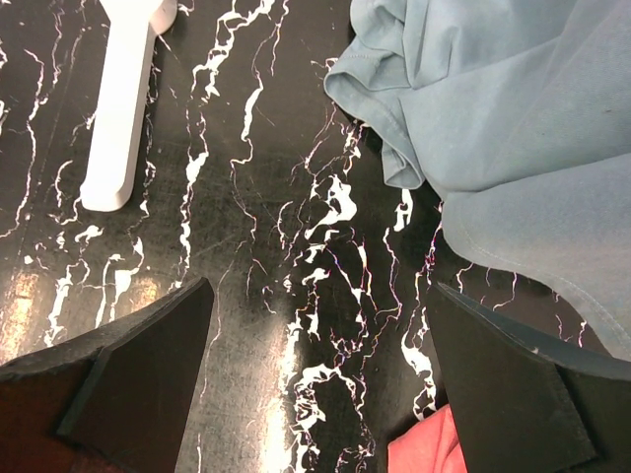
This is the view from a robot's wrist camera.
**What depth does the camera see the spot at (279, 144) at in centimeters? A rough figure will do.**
33

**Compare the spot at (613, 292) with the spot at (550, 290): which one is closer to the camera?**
spot at (613, 292)

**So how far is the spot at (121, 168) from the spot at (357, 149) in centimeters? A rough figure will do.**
19

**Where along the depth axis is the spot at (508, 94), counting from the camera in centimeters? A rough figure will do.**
25

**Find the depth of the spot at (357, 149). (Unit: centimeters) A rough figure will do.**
33

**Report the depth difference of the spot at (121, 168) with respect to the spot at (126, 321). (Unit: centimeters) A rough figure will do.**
20

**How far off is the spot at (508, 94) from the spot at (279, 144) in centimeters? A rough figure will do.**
18

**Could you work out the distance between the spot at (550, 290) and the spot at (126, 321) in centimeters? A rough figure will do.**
32

